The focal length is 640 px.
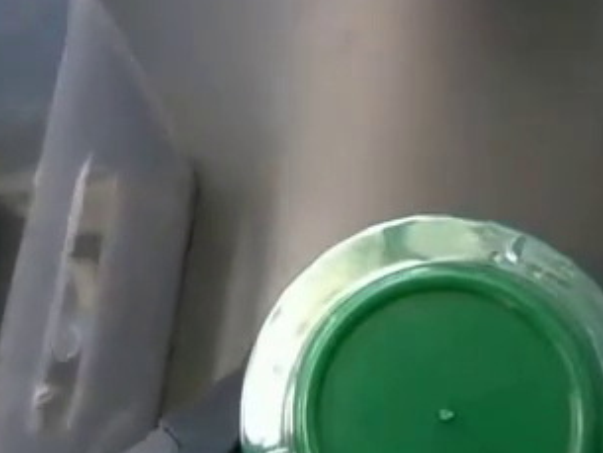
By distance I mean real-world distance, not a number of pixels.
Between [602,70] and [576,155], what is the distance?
2.8 cm

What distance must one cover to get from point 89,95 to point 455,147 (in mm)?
106

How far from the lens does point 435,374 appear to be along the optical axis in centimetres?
6.6

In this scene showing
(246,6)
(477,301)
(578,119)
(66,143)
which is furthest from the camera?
(246,6)

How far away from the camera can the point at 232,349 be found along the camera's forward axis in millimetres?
184

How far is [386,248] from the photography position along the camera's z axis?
74 mm

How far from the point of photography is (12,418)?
0.352 ft

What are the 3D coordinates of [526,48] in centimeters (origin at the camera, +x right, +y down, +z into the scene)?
(6.8, -5.4, 19.1)

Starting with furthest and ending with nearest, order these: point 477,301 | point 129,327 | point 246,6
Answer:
point 246,6 > point 129,327 > point 477,301

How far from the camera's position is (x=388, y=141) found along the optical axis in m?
0.191

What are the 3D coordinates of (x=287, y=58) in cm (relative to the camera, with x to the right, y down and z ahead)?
(-0.4, -5.2, 20.4)

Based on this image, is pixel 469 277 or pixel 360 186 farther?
pixel 360 186

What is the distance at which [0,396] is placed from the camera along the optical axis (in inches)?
4.06

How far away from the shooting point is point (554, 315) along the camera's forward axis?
65 mm

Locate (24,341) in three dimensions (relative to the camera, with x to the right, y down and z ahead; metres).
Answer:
(-0.045, 0.019, 0.109)

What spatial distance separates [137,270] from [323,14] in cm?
10.2

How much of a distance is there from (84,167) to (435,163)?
10.3cm

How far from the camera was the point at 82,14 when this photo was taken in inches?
4.64

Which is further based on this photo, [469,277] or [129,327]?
[129,327]

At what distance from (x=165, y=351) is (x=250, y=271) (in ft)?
0.107

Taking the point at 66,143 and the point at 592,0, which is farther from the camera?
the point at 592,0

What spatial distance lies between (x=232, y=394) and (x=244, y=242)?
11.0 centimetres

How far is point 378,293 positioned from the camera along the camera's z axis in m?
0.068
